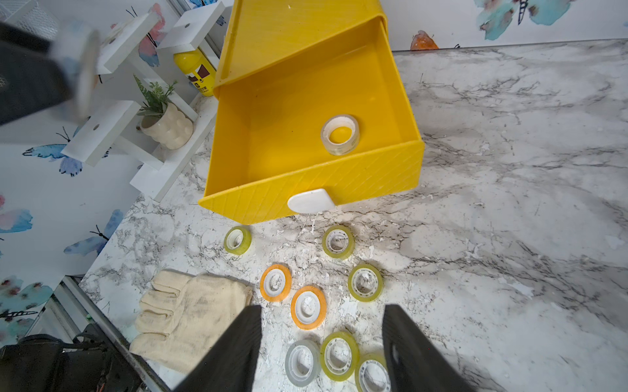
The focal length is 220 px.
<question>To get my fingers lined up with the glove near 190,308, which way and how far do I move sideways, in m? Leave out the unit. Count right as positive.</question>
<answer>-0.219</answer>
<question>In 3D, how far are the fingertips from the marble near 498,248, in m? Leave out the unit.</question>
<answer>0.295</answer>
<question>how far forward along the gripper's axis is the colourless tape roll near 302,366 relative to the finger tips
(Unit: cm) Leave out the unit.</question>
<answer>10.7</answer>
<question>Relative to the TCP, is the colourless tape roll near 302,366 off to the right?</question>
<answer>no</answer>
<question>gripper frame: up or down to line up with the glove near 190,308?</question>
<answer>down</answer>
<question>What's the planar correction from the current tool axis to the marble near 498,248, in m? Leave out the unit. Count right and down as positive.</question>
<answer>0.230, 0.093</answer>
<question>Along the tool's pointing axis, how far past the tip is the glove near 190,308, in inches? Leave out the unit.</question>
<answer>7.7</answer>
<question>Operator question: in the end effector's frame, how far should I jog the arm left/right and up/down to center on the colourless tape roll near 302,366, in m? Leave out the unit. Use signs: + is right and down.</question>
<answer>-0.020, 0.241</answer>
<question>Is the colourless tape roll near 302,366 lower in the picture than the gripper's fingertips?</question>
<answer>yes</answer>
